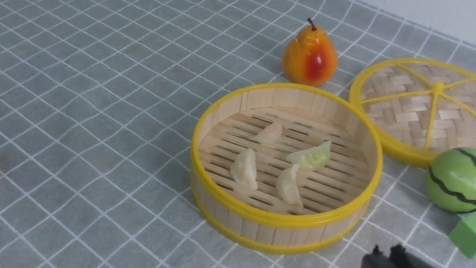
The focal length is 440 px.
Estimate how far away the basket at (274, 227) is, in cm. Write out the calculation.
True size ~ 21.2 cm
Opposite edges: (191, 168), (381, 168)
Size in the image = 381 - 191 = 190 px
Depth = focal length * true size / size in the image = 440 * 21.2 / 190 = 49.1 cm
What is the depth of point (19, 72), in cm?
71.2
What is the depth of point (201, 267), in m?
0.48
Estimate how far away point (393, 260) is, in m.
0.10
